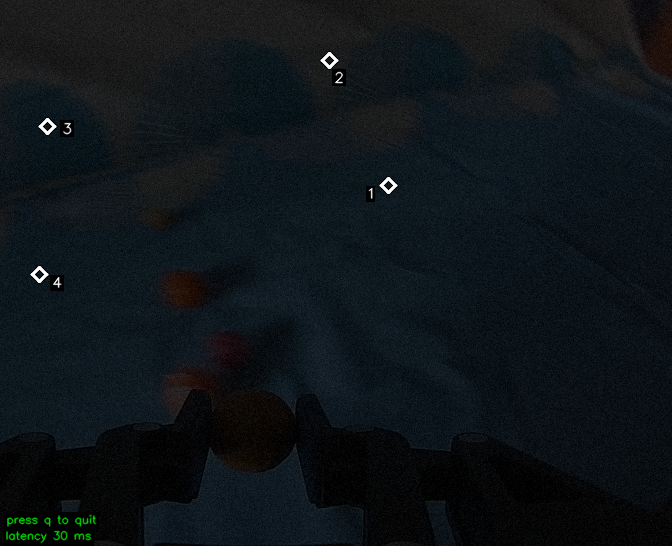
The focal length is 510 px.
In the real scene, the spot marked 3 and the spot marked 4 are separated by 21.8 centimetres, point to point.
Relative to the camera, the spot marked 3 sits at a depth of 57.8 centimetres.
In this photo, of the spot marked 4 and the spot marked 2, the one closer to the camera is the spot marked 4.
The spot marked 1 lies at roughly 60.2 centimetres from the camera.
